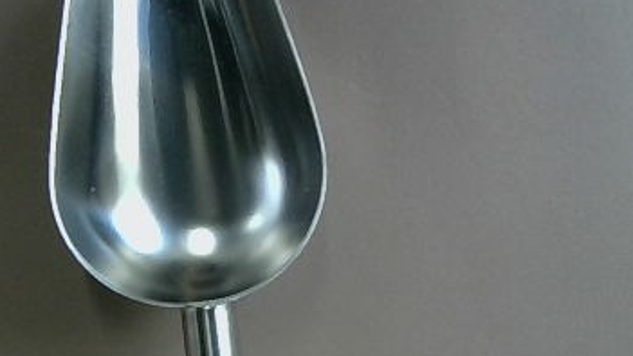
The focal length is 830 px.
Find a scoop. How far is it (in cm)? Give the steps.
Location: (188, 179)
Opposite edges: (74, 255), (296, 255)
Size in pixels = 296 - 74 = 222 px
Real size: about 7.6 cm
Depth = focal length * real size / size in pixels = 830 * 7.6 / 222 = 28.4 cm
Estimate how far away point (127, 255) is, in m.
0.29
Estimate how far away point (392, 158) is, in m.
0.33
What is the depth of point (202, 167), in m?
0.31
